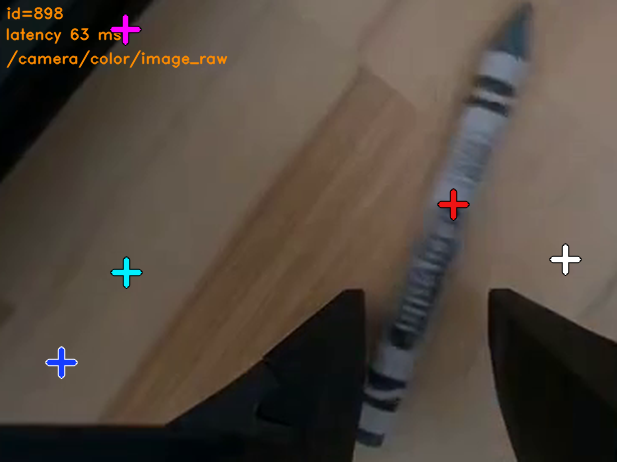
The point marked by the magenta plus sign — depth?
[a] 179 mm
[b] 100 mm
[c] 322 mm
b
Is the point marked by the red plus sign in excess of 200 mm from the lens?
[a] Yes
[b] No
b
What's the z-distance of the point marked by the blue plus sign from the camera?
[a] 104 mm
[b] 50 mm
a
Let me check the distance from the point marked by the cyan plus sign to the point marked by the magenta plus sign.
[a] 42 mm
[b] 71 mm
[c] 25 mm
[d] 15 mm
a
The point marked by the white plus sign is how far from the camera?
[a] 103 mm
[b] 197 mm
a
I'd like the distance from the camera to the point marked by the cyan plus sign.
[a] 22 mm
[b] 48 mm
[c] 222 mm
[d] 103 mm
d
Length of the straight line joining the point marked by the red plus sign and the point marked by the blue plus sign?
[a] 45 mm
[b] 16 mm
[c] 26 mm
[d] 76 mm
d
